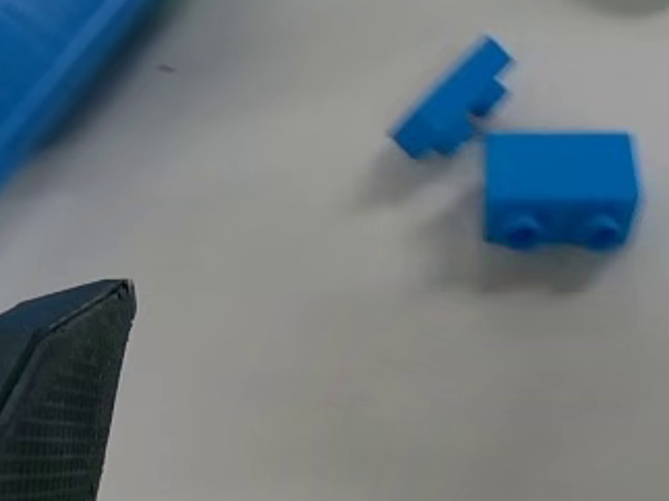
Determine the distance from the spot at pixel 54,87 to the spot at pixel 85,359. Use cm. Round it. 12
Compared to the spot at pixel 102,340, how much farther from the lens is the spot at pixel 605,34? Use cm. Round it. 13
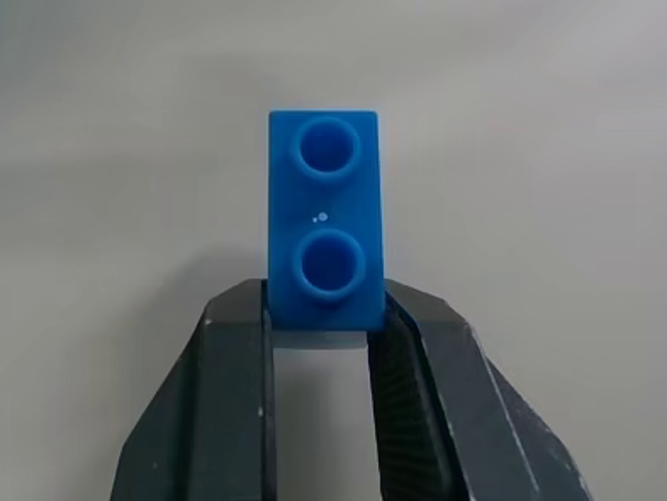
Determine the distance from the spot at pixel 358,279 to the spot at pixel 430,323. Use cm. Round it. 1
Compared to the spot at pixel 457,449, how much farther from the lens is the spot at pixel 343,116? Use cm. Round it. 3
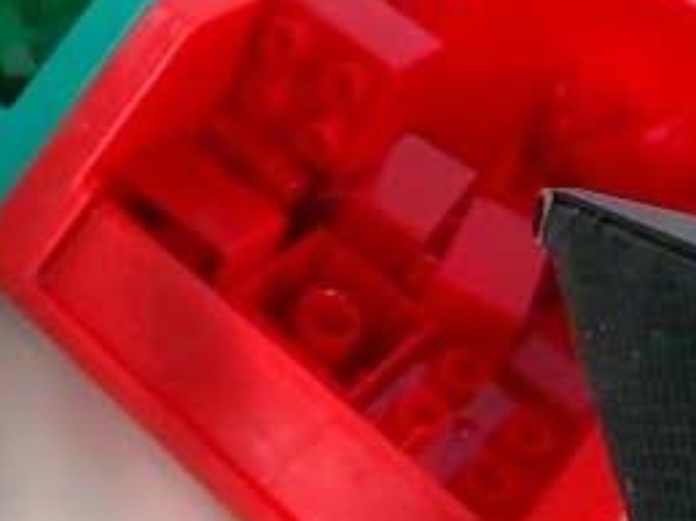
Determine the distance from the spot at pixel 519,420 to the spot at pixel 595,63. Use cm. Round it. 11
